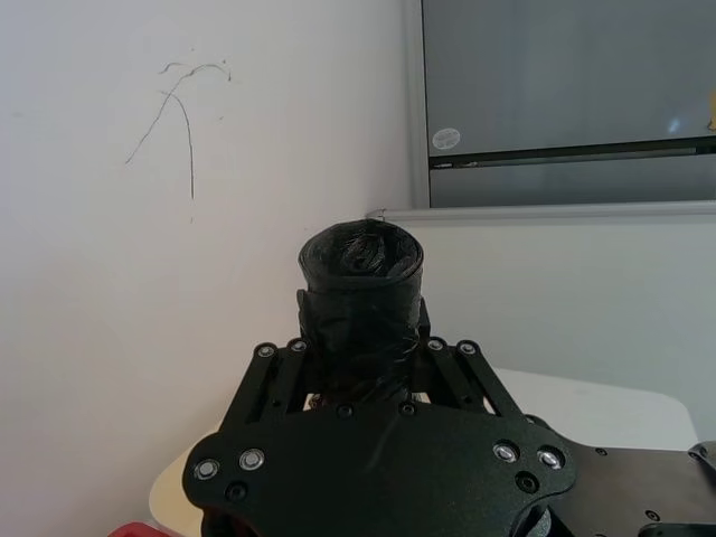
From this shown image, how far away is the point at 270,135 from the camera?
584mm

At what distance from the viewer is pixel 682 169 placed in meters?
0.911

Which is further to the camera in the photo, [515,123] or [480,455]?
[515,123]

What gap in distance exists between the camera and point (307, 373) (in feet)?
0.515

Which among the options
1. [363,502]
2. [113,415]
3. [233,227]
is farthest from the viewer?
[233,227]

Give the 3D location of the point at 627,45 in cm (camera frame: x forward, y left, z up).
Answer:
(89.2, -54.7, 44.3)

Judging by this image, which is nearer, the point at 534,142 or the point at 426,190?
the point at 534,142

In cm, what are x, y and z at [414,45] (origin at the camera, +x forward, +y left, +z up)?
(102.7, -12.9, 50.7)

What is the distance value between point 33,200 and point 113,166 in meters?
0.075

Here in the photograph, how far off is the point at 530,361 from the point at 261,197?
1.945 feet

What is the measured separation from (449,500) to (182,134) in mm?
453

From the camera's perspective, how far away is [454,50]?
1.022 m

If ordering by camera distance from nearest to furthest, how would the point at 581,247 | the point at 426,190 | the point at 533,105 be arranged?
the point at 581,247 → the point at 533,105 → the point at 426,190

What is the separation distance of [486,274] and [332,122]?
0.396 meters

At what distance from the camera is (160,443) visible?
0.459 meters

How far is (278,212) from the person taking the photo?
61.7 cm

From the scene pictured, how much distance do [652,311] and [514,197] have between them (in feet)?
1.357

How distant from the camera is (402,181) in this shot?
41.30 inches

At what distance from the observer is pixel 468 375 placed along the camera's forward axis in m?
0.153

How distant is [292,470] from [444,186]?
1.064 meters

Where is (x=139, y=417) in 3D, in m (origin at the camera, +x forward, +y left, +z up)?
(0.433, 0.218, -0.154)

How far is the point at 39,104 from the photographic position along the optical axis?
0.329 metres

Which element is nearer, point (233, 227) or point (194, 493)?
point (194, 493)
